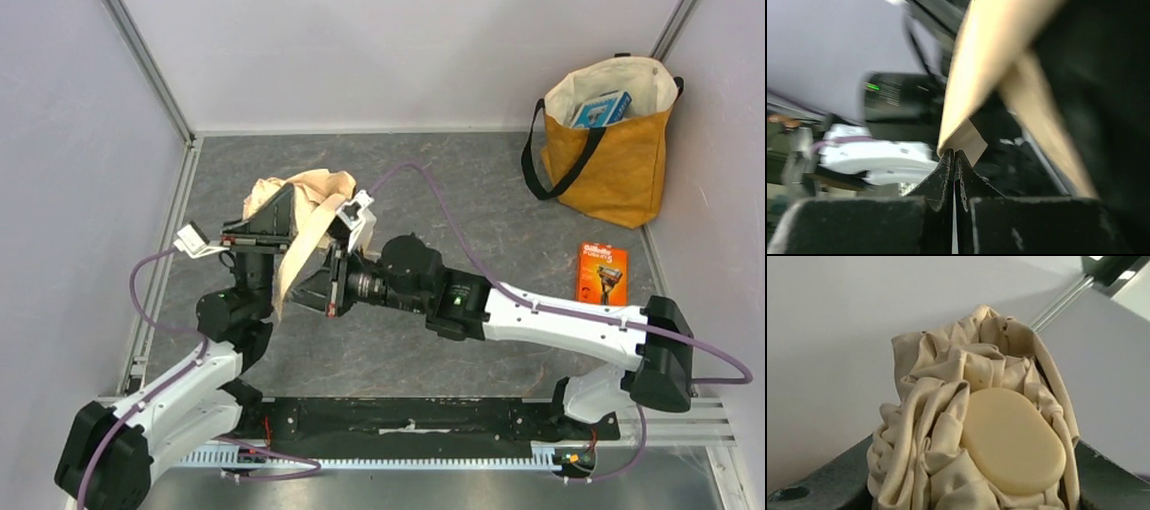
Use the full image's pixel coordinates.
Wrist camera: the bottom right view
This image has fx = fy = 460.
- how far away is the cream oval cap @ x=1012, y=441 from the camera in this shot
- roughly 8.8 cm
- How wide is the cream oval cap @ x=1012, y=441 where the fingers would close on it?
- roughly 2.5 cm
